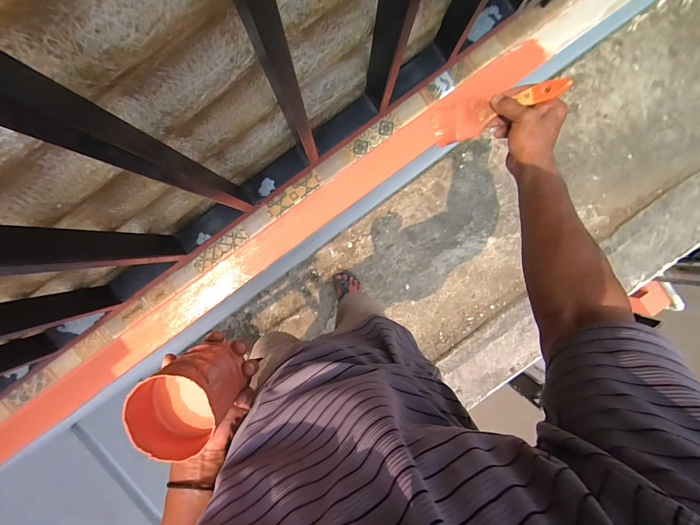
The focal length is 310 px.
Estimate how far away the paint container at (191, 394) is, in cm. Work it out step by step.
Opposite edges: (135, 448), (234, 349)
True size across the view ≈ 15.7 cm
Size in the image = √((234 - 135)² + (448 - 349)²) = 140 px
Distance from the camera = focal length · true size / size in the image = 310 · 15.7 / 140 = 34.8 cm
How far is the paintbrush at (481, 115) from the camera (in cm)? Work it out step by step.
Opposite edges: (434, 137), (570, 78)
True size across the view ≈ 23.3 cm
Size in the image = √((570 - 434)² + (137 - 78)²) = 148 px
Distance from the camera = focal length · true size / size in the image = 310 · 23.3 / 148 = 48.8 cm
